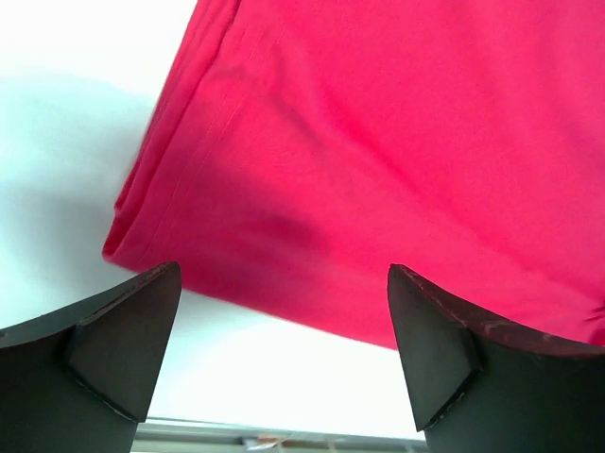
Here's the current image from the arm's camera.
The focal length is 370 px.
Depth-wise, of the surface at (319, 327) and the surface at (164, 109), the nearer is the surface at (164, 109).
The distance from the camera to the surface at (356, 61) is 7 inches.
The vector from the surface at (65, 100) to the surface at (356, 61) has a length of 5 inches.
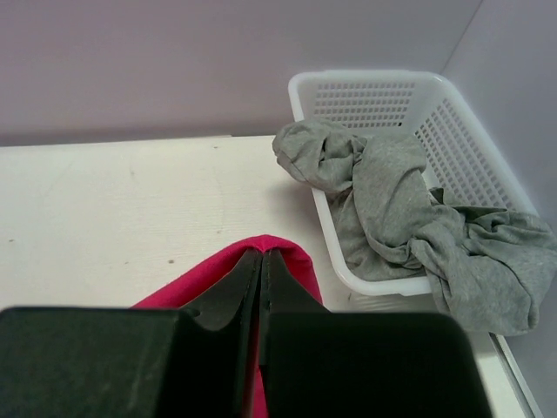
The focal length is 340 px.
Depth-wise, of the surface at (486, 117) and the surface at (530, 159), the nearer is the surface at (530, 159).
The distance from the camera to the surface at (267, 57) is 19 inches.
The vector from the surface at (267, 57) to the surface at (40, 57) has a length of 11 inches.
